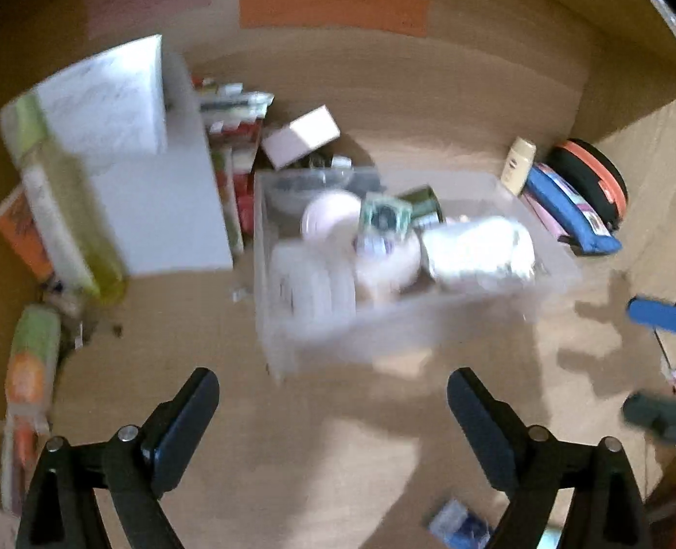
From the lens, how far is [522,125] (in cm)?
35.9

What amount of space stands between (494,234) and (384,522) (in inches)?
8.27

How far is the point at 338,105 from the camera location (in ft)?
1.022

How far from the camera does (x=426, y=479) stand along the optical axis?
0.508 feet

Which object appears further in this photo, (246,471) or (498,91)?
(498,91)

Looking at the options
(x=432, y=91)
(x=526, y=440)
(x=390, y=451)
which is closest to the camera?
(x=526, y=440)

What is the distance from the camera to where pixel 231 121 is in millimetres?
193

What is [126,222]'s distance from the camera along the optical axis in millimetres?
218

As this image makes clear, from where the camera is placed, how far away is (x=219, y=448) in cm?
16.2

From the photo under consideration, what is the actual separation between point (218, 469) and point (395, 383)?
138 millimetres

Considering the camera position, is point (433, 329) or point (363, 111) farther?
point (363, 111)

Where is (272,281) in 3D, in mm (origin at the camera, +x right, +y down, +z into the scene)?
(-38, 4, 170)

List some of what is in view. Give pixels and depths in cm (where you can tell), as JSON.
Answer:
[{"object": "clear plastic bin", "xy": [547, 286]}, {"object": "white box", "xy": [299, 137], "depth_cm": 26.3}, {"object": "cream tube", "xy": [518, 164], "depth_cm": 35.8}, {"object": "dark green bottle", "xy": [423, 203], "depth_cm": 26.3}, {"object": "small blue packet", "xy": [460, 529], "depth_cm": 12.2}, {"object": "white cloth", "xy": [479, 252], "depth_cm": 19.6}]

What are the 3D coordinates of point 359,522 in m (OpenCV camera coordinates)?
(0.014, 0.149, 0.135)

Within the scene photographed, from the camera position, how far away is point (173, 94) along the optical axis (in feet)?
0.476

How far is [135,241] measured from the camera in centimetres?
23.4

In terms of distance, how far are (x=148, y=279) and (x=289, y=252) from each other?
0.182 meters

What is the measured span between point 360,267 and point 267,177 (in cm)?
12.6
